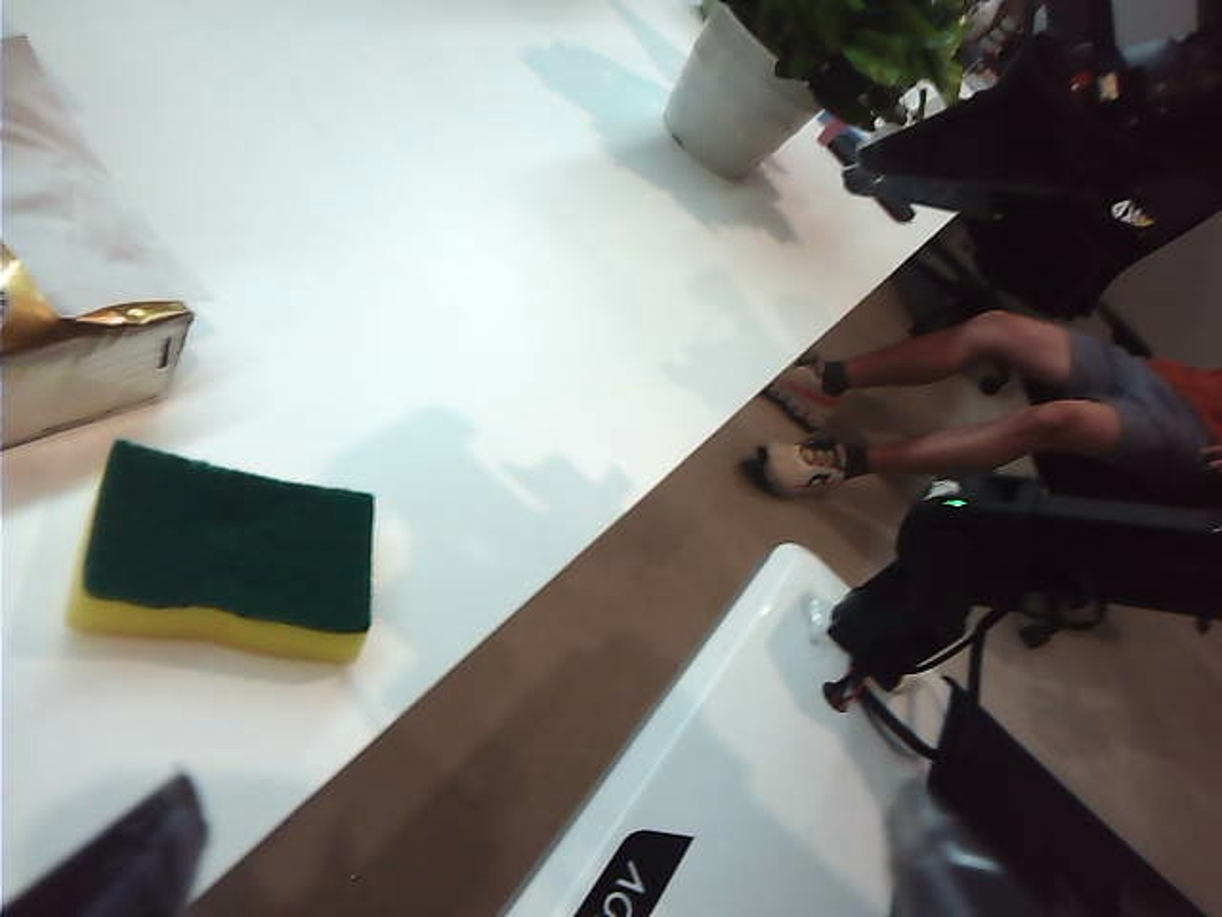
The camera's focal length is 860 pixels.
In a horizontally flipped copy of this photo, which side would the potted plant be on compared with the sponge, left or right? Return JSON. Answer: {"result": "left"}
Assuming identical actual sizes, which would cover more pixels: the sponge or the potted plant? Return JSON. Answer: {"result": "the sponge"}
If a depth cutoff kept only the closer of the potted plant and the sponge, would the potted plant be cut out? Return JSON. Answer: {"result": "yes"}
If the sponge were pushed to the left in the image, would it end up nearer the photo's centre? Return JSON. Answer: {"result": "no"}
